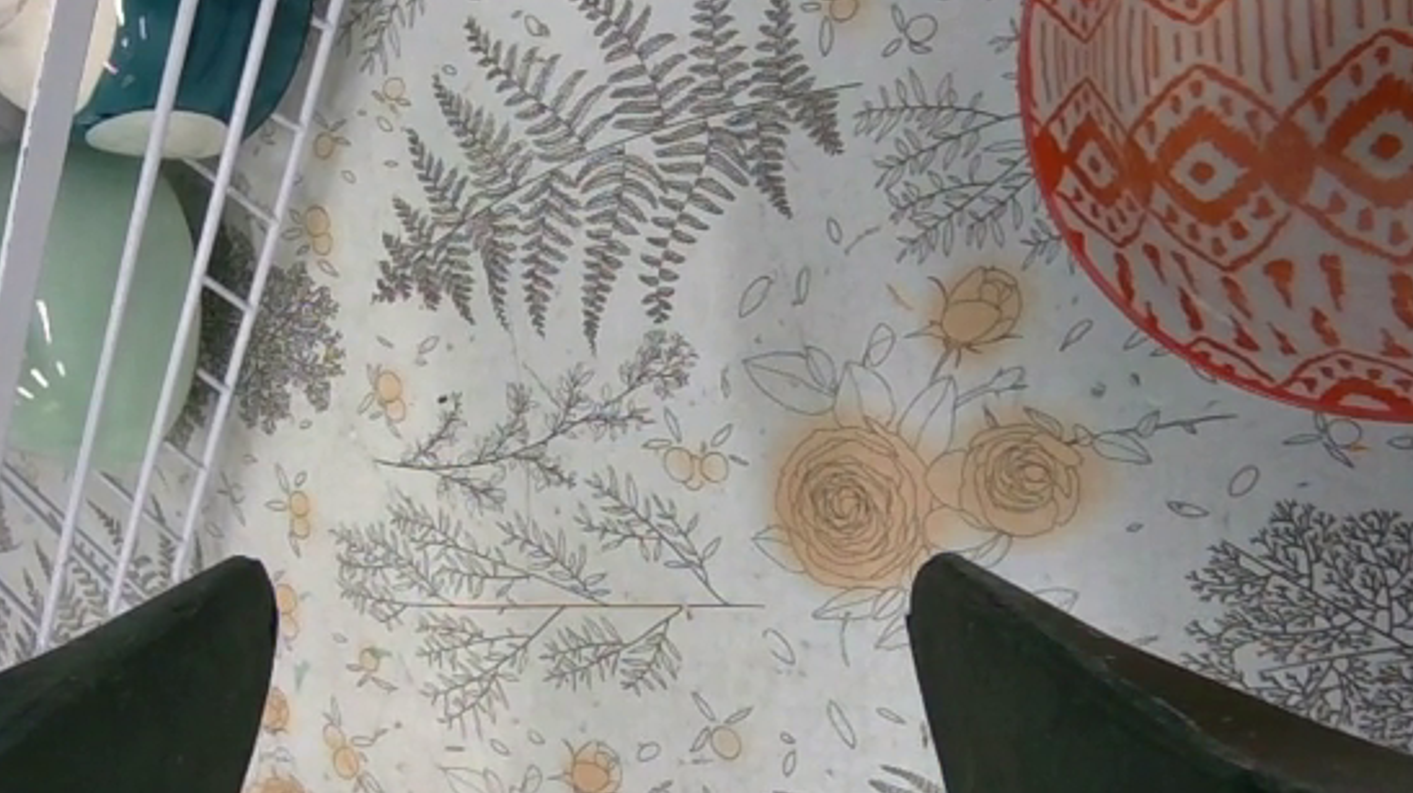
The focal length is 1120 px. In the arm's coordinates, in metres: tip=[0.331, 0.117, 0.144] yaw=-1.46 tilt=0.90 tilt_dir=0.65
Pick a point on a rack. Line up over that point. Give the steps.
Rack: pixel (45, 192)
Where the gripper would land: (920, 447)
Error right in the picture ≈ -0.164 m
Error up in the picture ≈ 0.062 m
Picture right, in the arm's axes = (cos(yaw), sin(yaw)) = (cos(-1.46), sin(-1.46)) = (0.111, -0.994)
Picture up, in the arm's axes = (-sin(yaw), cos(yaw)) = (0.994, 0.111)
Move = error right × picture right + error up × picture up = -0.164 × (0.111, -0.994) + 0.062 × (0.994, 0.111) = (0.043, 0.170) m
New position = tip + move = (0.331, 0.117) + (0.043, 0.170) = (0.374, 0.287) m
Length of the move = √(0.043² + 0.170²) = 0.175 m
Lined up already (within 0.02 m)? 0.175 ≥ 0.02, so no
